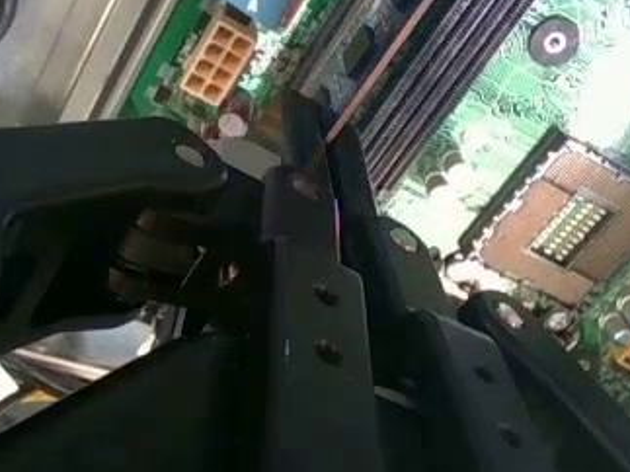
The z-distance from the camera to the spot at pixel x=215, y=65 is 16 cm.
The depth of the spot at pixel x=463, y=147 is 19 cm.
The picture puts the spot at pixel x=410, y=432 at a depth of 9 cm.
Depth comparison of the spot at pixel x=547, y=377 and the spot at pixel x=36, y=379: the farther is the spot at pixel x=36, y=379.
